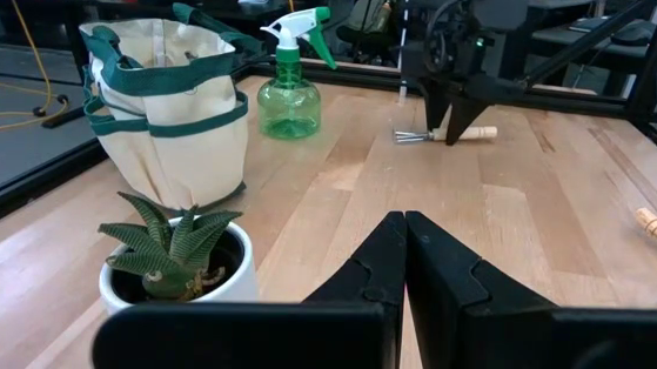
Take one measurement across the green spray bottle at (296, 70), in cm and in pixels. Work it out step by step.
True size ≈ 16.5 cm
Edges: (293, 138), (300, 10)
Size in the image = √((300 − 293)² + (138 − 10)²) = 128 px
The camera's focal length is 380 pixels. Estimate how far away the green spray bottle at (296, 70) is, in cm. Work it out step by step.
Depth = focal length × true size / size in the image = 380 × 16.5 / 128 = 49.0 cm
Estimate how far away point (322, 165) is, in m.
0.47
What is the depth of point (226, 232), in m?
0.23
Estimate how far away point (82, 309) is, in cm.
26.2
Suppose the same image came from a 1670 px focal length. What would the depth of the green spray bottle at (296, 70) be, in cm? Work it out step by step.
Depth = focal length × true size / size in the image = 1670 × 16.5 / 128 = 215.3 cm
